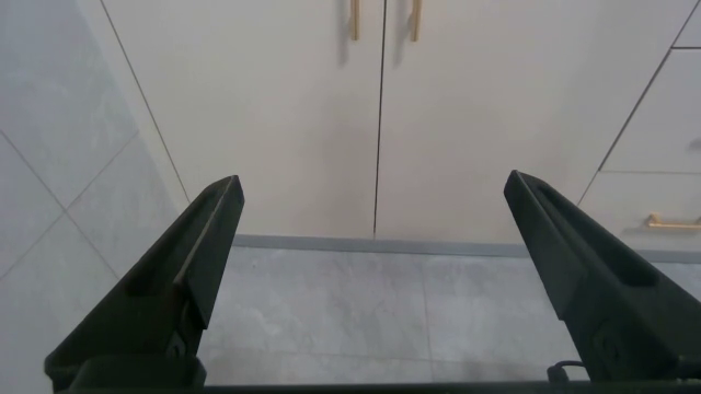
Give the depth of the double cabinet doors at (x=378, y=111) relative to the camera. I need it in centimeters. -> 61.5 centimeters
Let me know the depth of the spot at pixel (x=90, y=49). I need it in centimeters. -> 52.2 centimeters
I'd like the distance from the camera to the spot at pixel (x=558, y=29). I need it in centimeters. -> 50.6 centimeters
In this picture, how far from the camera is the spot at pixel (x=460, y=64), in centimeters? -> 54.9 centimeters
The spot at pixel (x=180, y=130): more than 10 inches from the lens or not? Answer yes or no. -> yes
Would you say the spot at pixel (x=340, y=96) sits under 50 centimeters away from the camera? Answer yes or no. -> no
